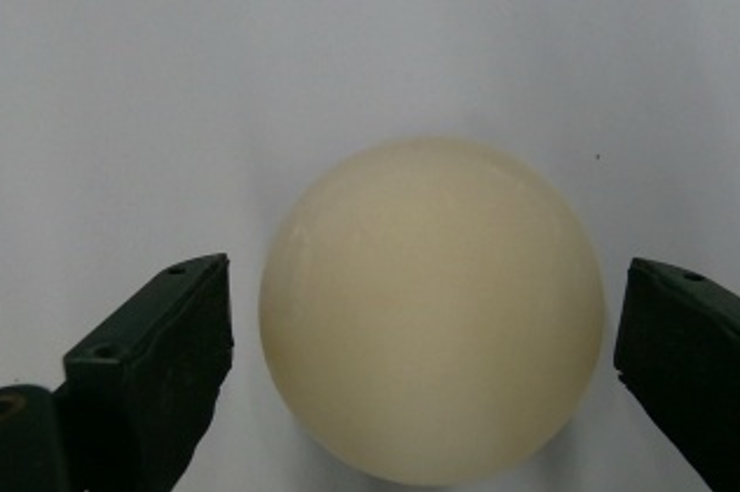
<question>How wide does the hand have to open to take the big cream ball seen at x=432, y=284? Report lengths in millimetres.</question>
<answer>about 62 mm</answer>
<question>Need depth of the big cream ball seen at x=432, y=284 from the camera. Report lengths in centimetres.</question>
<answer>about 8.9 cm</answer>
